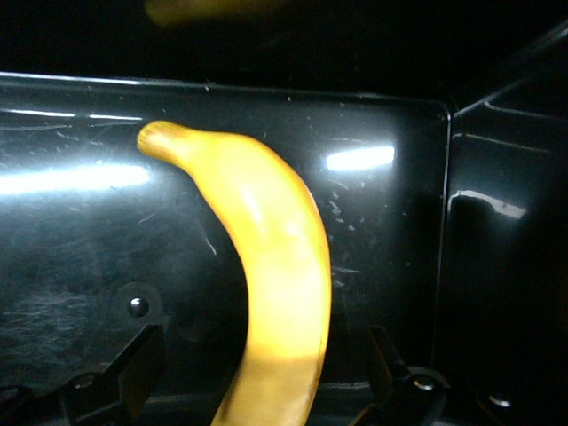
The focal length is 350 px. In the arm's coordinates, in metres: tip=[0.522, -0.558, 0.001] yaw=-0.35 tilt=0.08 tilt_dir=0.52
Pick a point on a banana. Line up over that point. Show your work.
Banana: pixel (263, 203)
Going straight down, the gripper lands at: (265, 346)
Gap right in the image ~ 0.001 m
Gap up in the image ~ 0.067 m
Image right, in the arm's axes = (cos(yaw), sin(yaw)) = (cos(-0.35), sin(-0.35)) = (0.939, -0.343)
Image up, in the arm's axes = (-sin(yaw), cos(yaw)) = (0.343, 0.939)
Move = gap right * image right + gap up * image up = 0.001 * (0.939, -0.343) + 0.067 * (0.343, 0.939) = (0.024, 0.063) m
New position = tip + move = (0.522, -0.558) + (0.024, 0.063) = (0.546, -0.495) m
Distance to move = sqrt(0.024**2 + 0.063**2) = 0.067 m
Lined up already (within 0.02 m)? 0.067 >= 0.02, so no
